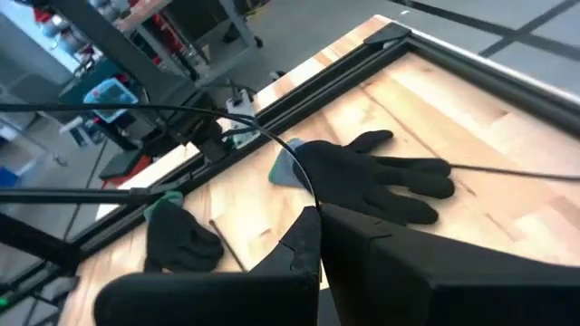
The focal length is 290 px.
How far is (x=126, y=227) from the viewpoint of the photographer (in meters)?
0.54

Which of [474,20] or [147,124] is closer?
[474,20]

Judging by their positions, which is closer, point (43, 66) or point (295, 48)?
point (295, 48)

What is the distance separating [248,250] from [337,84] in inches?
11.70

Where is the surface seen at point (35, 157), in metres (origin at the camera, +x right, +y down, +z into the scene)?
(-3.256, -0.101, 3.693)

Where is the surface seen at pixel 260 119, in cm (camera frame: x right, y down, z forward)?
(-5.6, -8.3, 53.1)

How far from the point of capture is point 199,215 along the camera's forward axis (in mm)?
471

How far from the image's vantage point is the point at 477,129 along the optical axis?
0.33 meters

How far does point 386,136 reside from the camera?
37.2 centimetres

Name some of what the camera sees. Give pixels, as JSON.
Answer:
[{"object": "thin strip", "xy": [303, 163]}]

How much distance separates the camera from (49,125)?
4.74m

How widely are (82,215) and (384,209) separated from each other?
3.05m

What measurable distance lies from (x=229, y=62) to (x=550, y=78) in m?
2.00

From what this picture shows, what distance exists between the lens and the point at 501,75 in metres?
0.34

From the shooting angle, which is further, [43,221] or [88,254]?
[43,221]

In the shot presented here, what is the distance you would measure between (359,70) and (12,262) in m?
3.53

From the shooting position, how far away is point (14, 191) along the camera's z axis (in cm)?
44.7

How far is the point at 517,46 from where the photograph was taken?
1495 mm
